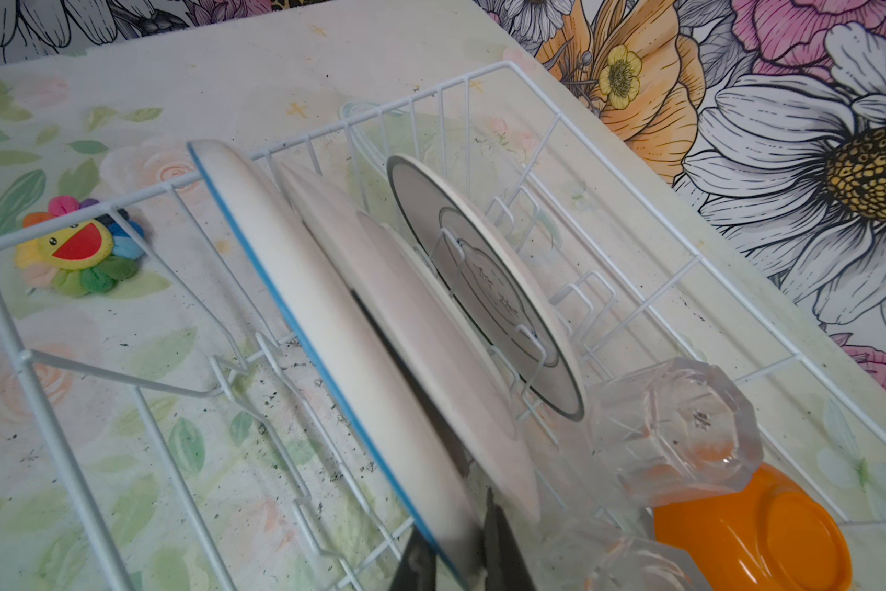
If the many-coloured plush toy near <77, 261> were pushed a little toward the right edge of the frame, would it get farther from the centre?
No
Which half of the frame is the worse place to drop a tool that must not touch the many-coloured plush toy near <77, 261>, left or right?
Left
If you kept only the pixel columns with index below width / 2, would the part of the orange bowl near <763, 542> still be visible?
No
